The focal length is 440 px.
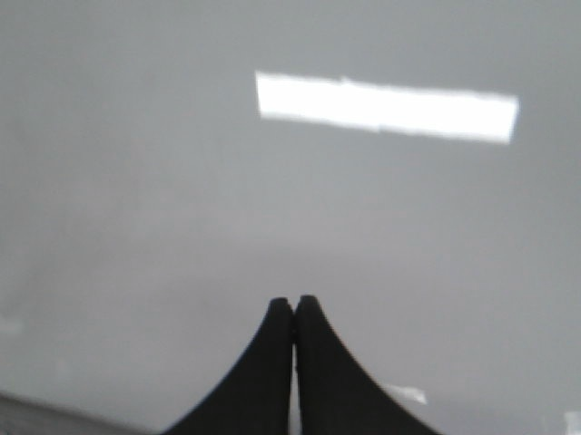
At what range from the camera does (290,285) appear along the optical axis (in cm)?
18.9

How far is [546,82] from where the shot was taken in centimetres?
20.2

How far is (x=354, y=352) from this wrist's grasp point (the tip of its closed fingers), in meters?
0.073

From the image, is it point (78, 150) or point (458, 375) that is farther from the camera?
point (78, 150)

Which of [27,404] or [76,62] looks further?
[76,62]

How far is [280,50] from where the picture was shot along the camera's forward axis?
0.214 meters

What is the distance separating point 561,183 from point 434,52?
81 mm

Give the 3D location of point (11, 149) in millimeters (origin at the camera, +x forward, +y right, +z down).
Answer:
(212, -134, -27)

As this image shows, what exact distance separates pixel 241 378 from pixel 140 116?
166 mm

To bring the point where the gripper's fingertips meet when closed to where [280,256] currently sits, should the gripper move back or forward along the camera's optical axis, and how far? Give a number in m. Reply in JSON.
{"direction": "forward", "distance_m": 0.075}

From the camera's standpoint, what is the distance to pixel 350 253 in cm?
19.1

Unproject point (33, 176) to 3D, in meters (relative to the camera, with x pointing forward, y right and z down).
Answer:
(0.208, -0.121, -0.015)

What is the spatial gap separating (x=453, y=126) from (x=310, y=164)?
66mm

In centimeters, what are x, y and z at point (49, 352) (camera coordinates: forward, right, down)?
(18.8, -10.2, 6.0)

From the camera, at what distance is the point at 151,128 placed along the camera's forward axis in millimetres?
210

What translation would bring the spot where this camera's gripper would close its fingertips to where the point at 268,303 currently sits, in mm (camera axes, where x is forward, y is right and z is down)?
(70, -12, 8)

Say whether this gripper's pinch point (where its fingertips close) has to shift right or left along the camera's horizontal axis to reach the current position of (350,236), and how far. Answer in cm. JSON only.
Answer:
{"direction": "right", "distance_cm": 2.4}

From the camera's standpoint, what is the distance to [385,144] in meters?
0.201

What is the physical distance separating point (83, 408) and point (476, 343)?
158 mm

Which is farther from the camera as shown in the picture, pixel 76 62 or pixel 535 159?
pixel 76 62

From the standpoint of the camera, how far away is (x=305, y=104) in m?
0.207

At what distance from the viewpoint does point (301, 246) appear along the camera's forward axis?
7.59 inches

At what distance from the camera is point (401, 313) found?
18.4 centimetres

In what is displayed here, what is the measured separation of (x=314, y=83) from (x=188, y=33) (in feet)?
0.222

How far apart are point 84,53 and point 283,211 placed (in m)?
0.127
